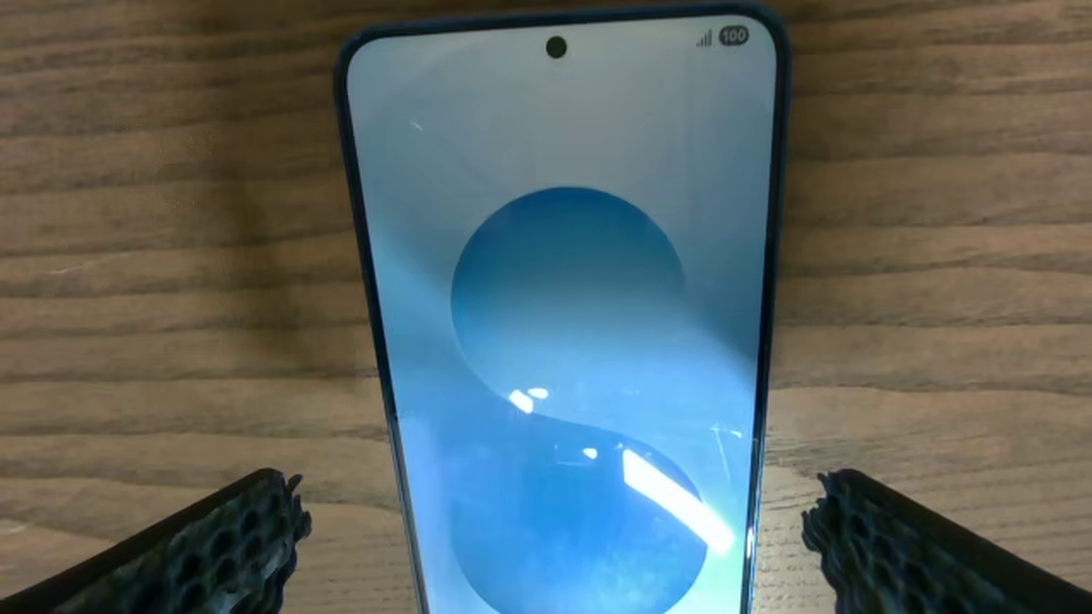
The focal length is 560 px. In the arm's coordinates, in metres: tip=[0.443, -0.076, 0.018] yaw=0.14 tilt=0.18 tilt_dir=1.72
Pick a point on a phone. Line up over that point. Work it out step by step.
Phone: at (563, 139)
Going straight down, the gripper lands at: (545, 453)
Error right in the picture ≈ 0.002 m
Error up in the picture ≈ 0.060 m
Picture right, in the arm's axes = (cos(yaw), sin(yaw)) = (cos(0.14), sin(0.14)) = (0.990, 0.140)
Picture up, in the arm's axes = (-sin(yaw), cos(yaw)) = (-0.140, 0.990)
Move = error right × picture right + error up × picture up = 0.002 × (0.990, 0.140) + 0.060 × (-0.140, 0.990) = (-0.006, 0.060) m
Goal = tip + move = (0.443, -0.076) + (-0.006, 0.060) = (0.437, -0.016) m
Distance to move = √((-0.006)² + 0.060²) = 0.060 m
Lined up before moving (within 0.02 m)? 0.060 ≥ 0.02, so no
